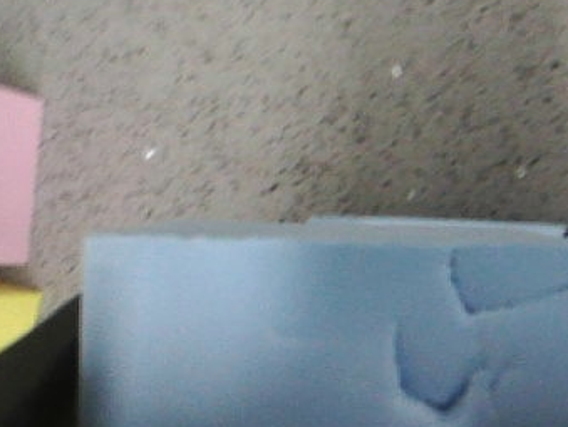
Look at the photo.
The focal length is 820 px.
Prompt: Out of the spot at pixel x=265, y=183 and the spot at pixel x=516, y=203, which is closer in? Tell me briefly.
Response: The spot at pixel x=516, y=203 is closer to the camera.

Prompt: Give the 3D distance separating the spot at pixel x=265, y=183 and the spot at pixel x=111, y=81. Tell me briefly.
Response: 74 mm or so.

Prompt: I want to know how far the spot at pixel x=478, y=153 is from the camera. Tell me briefly.
Response: Its depth is about 240 mm.

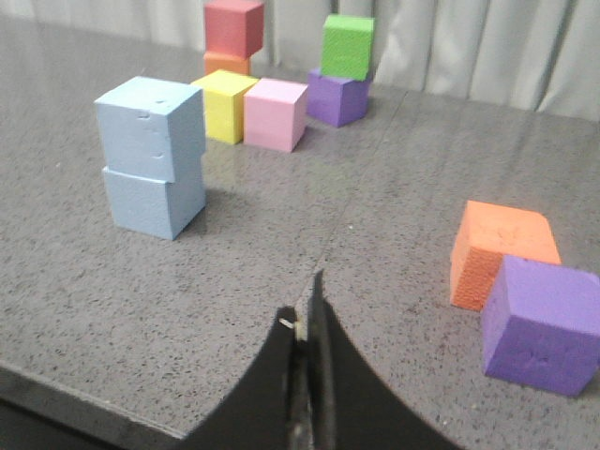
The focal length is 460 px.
Prompt: Out of the spot at pixel x=130, y=33 and the spot at pixel x=375, y=202, which is closer in? Tell me briefly.
Response: The spot at pixel x=375, y=202 is closer to the camera.

Prompt: Give the 3D distance separating the spot at pixel x=104, y=59 and the spot at pixel x=457, y=72. Tell me briefly.
Response: 572 mm or so.

Prompt: I want to know how far the spot at pixel x=457, y=72 is from the camera. Tell me briefly.
Response: Its depth is about 713 mm.

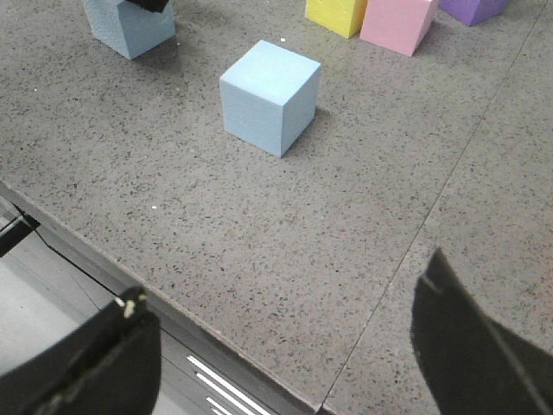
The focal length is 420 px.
Prompt: Out of the spot at pixel x=378, y=75 and the spot at pixel x=273, y=98, which is closer in? Tell me briefly.
Response: The spot at pixel x=273, y=98 is closer to the camera.

Prompt: Give the 3D distance separating the spot at pixel x=145, y=193 and the spot at pixel x=324, y=135. Tell me briefly.
Response: 162 mm or so.

Prompt: I want to know how far the spot at pixel x=330, y=360 is from the camera. Tell me briefly.
Response: Its depth is about 267 mm.

